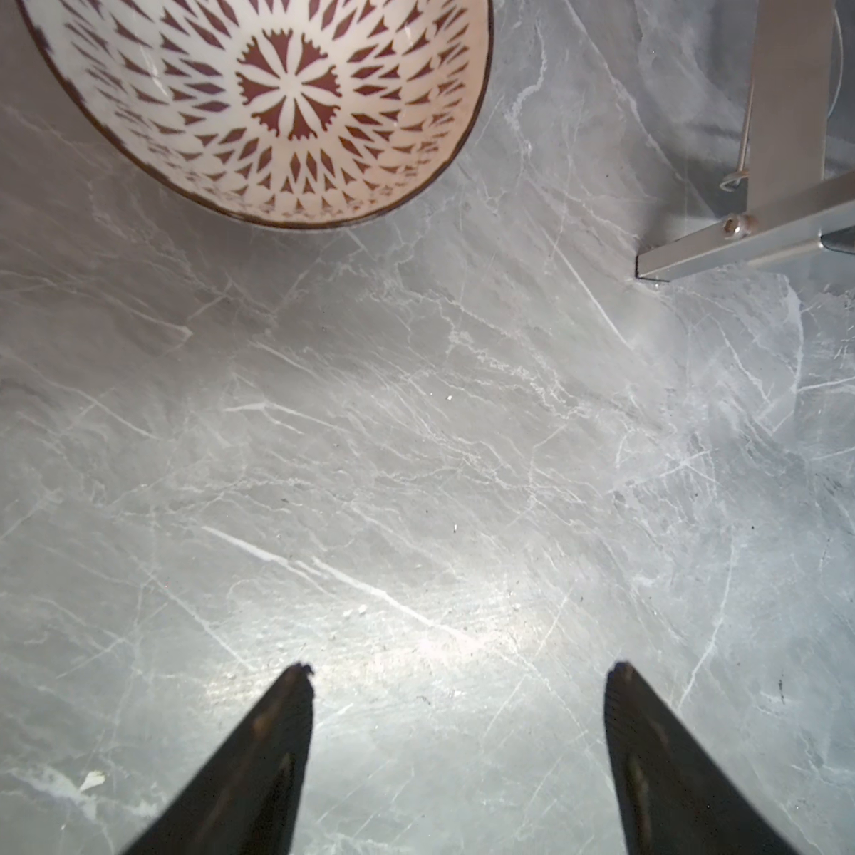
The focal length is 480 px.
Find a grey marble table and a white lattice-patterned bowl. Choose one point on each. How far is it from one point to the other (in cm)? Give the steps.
Grey marble table: pixel (460, 444), depth ≈ 20.4 cm
White lattice-patterned bowl: pixel (268, 102), depth ≈ 16.2 cm
Difference in the image plane ≈ 12.8 cm
Depth difference = 20.4 - 16.2 = 4.2 cm
Straight-line distance = √(difference in the image plane² + depth difference²) = √(12.8² + 4.2²) = 13.5 cm
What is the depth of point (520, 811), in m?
0.226
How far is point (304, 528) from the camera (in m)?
0.186
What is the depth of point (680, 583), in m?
0.246
